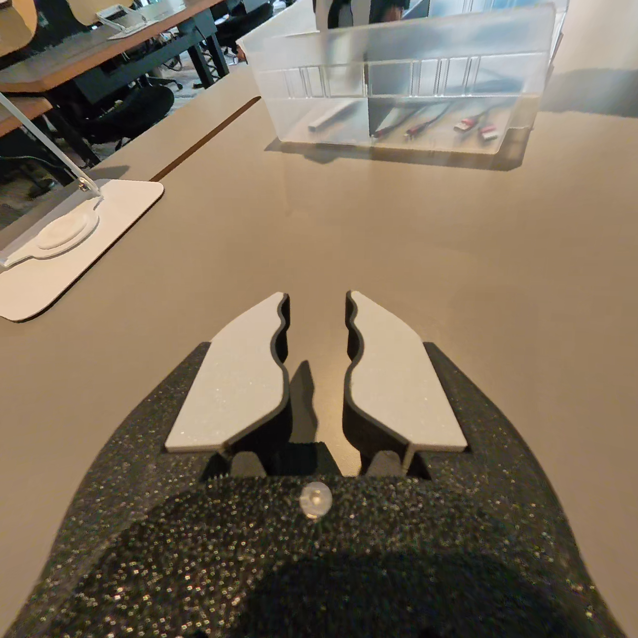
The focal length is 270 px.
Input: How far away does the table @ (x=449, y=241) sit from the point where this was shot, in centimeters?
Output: Approx. 21.7 cm
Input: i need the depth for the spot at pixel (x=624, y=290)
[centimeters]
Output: Approx. 16.9 cm
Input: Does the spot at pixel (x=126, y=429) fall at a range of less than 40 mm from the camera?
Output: No
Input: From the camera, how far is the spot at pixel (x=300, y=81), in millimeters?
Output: Approx. 286 mm
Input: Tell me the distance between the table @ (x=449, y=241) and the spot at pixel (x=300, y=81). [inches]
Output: Approx. 9.4 in
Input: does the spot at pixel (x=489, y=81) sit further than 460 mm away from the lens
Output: No
